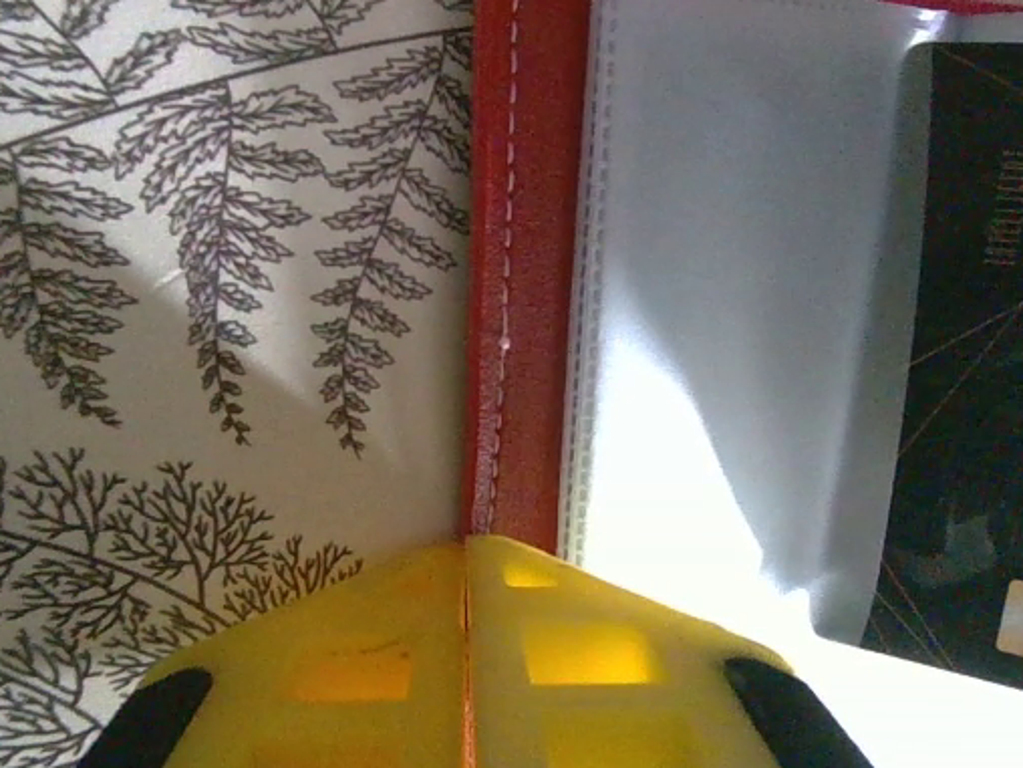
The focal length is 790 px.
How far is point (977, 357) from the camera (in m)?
0.105
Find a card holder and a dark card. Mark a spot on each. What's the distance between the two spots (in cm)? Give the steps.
Card holder: at (526, 210), depth ~ 8.5 cm
Dark card: at (1009, 311), depth ~ 10.3 cm
Offset across the image ~ 6.7 cm
Depth offset = 10.3 - 8.5 = 1.8 cm
Straight-line distance = sqrt(offset across the image**2 + depth offset**2) = sqrt(6.7**2 + 1.8**2) = 6.9 cm
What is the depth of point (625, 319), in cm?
9.1
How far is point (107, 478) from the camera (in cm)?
7.6
